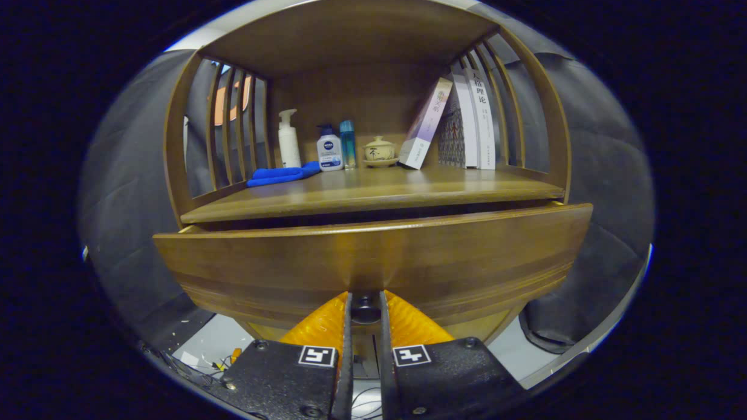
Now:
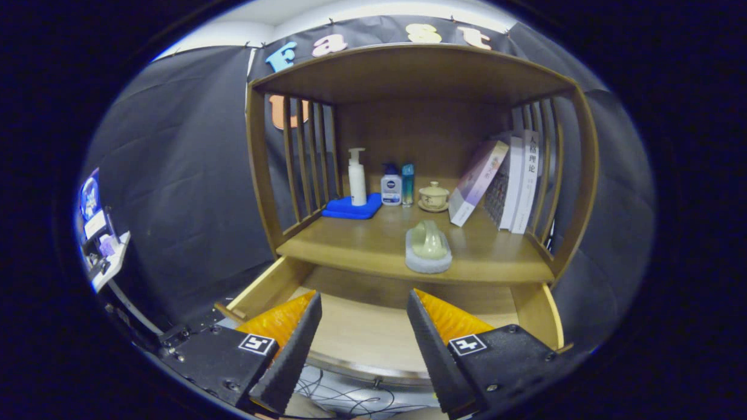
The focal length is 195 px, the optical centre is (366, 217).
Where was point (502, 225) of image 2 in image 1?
[468, 162]
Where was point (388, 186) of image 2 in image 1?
[326, 148]
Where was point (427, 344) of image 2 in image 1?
on the gripper
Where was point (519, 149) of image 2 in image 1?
[463, 84]
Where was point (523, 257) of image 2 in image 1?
[512, 179]
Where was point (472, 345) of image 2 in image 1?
on the gripper
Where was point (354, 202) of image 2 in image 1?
[285, 167]
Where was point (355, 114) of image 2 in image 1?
[288, 85]
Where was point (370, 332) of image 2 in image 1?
hidden
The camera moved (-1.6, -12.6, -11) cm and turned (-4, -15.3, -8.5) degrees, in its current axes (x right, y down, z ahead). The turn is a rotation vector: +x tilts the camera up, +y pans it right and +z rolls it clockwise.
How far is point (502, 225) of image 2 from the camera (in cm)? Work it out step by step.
Same point in image 1: (468, 162)
Lens distortion: too large to triangulate
Depth by eye ~ 36.5 cm
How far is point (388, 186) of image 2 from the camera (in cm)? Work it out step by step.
Same point in image 1: (326, 148)
Lens distortion: too large to triangulate
Depth by eye ~ 54.7 cm
